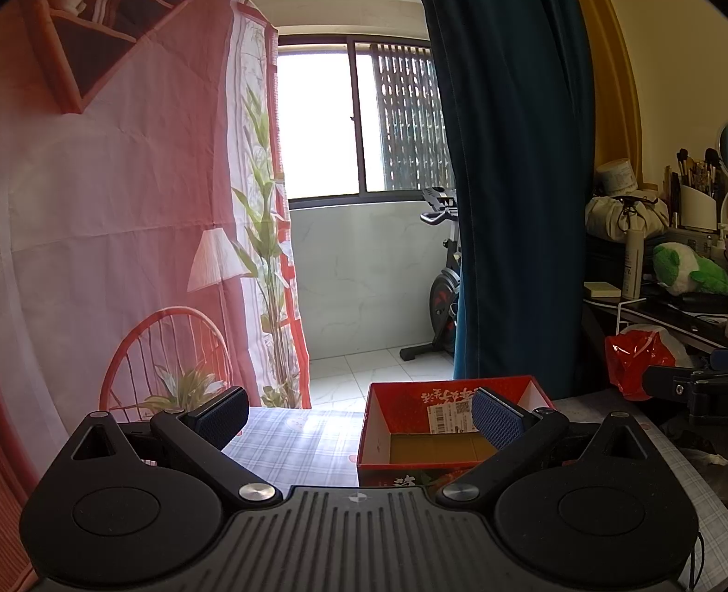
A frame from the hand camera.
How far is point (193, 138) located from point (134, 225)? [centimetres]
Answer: 26.2 cm
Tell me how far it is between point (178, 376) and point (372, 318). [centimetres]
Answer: 181.6 cm
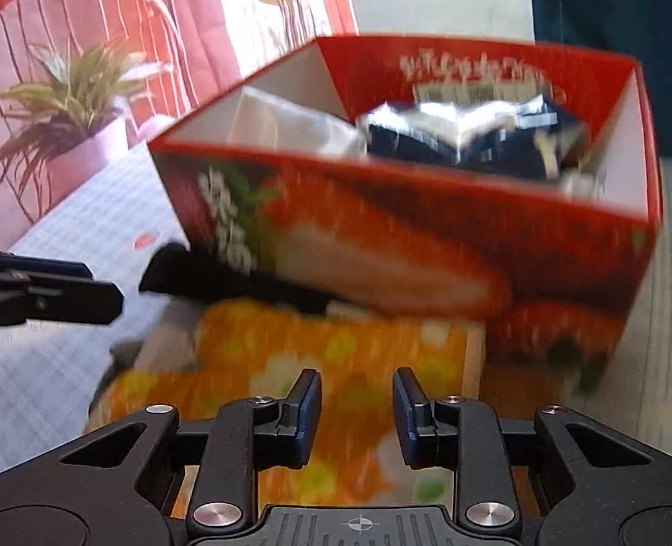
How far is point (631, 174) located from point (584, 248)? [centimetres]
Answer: 6.7 cm
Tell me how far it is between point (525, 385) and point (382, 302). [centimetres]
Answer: 9.7 cm
